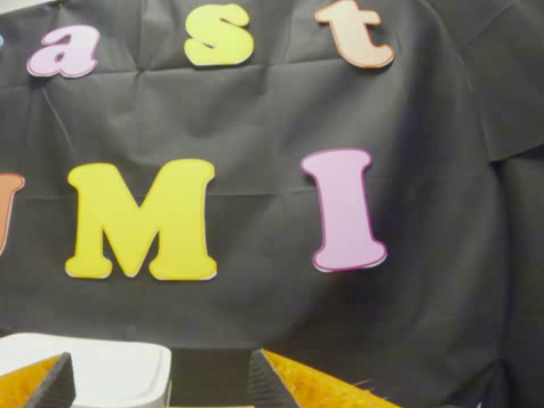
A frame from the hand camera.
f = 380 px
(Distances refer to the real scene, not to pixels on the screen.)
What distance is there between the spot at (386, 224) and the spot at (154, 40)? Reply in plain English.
The Euclidean distance from the spot at (386, 224) to the spot at (154, 40) measures 0.824 m.
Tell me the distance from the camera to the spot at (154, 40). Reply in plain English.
The camera sees the spot at (154, 40) at a depth of 0.905 m.
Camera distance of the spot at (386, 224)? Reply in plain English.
Along the camera's viewing axis, the spot at (386, 224) is 0.793 m out.
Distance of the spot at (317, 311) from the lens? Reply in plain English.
From where the picture was taken, the spot at (317, 311) is about 0.749 m away.
